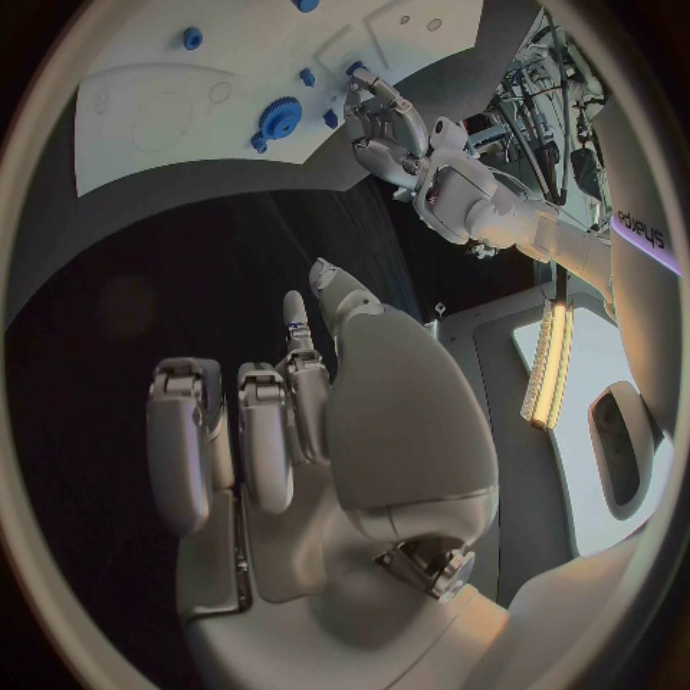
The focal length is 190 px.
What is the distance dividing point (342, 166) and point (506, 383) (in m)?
2.37

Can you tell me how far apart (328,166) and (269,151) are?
239 millimetres

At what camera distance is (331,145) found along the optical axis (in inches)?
13.49

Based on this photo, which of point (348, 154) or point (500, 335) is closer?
point (348, 154)

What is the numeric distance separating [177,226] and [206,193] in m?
0.07

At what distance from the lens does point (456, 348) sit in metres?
2.35

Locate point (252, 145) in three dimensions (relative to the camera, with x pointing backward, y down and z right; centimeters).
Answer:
(-21.1, -23.6, -13.0)

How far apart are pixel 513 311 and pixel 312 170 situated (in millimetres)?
2868

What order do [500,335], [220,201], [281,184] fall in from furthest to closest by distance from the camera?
[500,335] → [281,184] → [220,201]

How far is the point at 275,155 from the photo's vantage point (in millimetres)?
272

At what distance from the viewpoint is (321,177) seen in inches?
19.15

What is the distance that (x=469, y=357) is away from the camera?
216.2 cm

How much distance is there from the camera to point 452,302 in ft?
8.51

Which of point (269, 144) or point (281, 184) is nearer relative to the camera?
point (269, 144)

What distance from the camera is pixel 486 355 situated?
200.9cm

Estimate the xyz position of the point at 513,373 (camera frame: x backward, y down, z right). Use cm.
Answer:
(-168.3, 26.2, 199.6)

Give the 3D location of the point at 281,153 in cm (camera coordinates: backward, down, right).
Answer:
(-27.3, -27.5, -10.6)

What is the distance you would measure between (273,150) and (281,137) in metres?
0.06

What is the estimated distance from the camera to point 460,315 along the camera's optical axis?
2.55 metres

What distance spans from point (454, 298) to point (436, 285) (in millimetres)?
337

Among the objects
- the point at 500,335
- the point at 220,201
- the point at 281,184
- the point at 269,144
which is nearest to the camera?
the point at 269,144

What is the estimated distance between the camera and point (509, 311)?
202.2 centimetres
